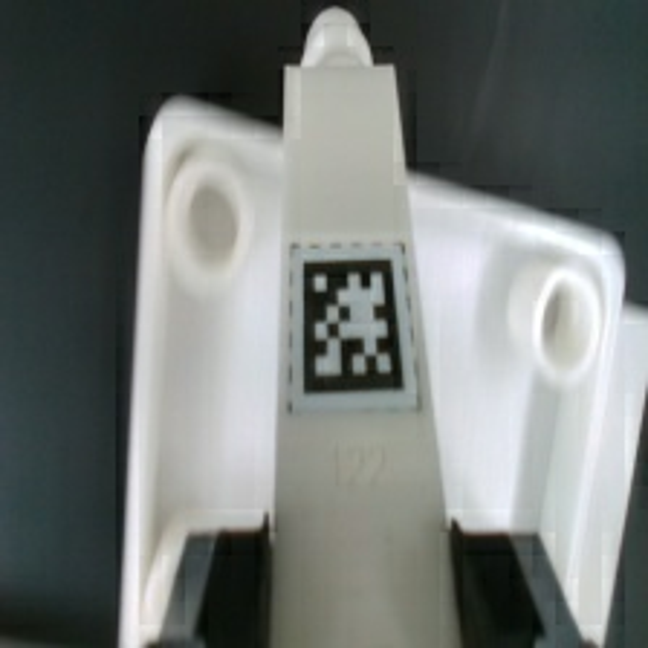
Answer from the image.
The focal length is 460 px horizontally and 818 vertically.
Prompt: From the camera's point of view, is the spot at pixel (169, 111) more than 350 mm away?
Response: Nope.

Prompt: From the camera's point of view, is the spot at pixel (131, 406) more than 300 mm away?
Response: Nope.

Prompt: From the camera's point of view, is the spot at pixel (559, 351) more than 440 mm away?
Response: Nope.

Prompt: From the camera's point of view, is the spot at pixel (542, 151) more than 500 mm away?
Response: Nope.

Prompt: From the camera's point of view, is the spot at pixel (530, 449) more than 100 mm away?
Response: Yep.

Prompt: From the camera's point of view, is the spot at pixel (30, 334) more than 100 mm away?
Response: Yep.

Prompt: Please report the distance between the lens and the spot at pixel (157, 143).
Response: 206 mm.

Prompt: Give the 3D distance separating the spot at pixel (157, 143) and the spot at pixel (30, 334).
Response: 76 mm.

